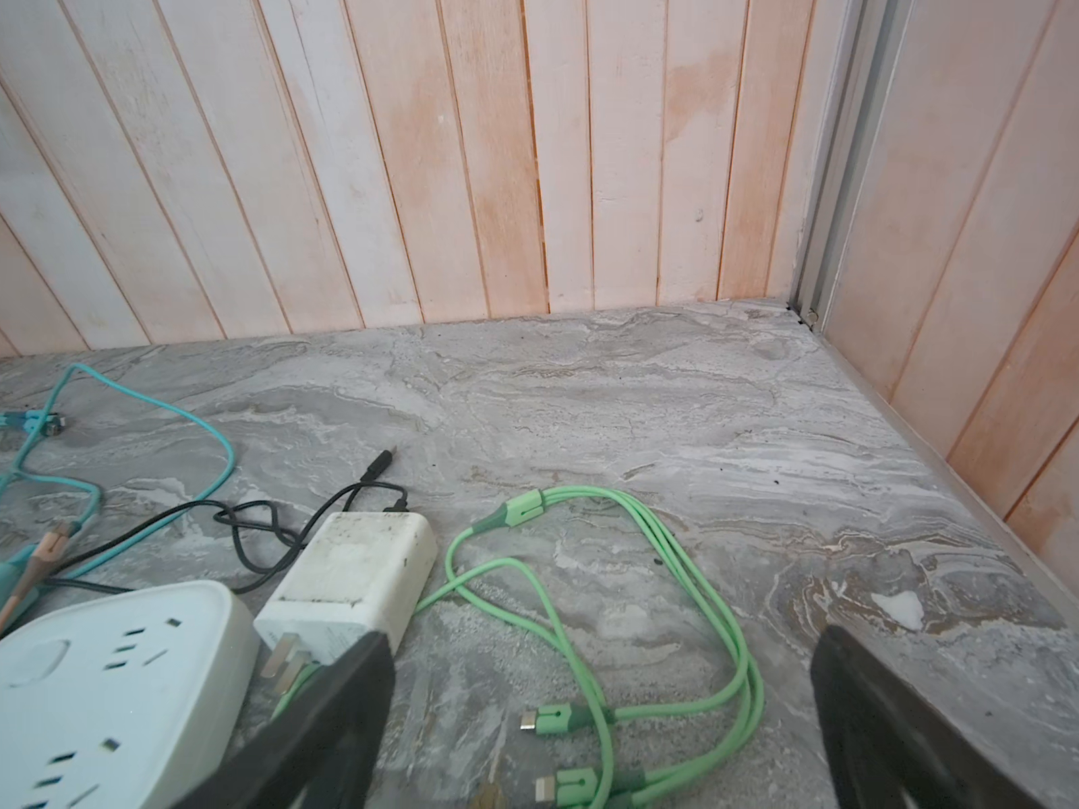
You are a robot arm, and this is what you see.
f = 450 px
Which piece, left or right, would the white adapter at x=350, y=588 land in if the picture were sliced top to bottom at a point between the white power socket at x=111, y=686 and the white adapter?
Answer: right
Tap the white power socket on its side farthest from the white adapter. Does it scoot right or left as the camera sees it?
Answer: right
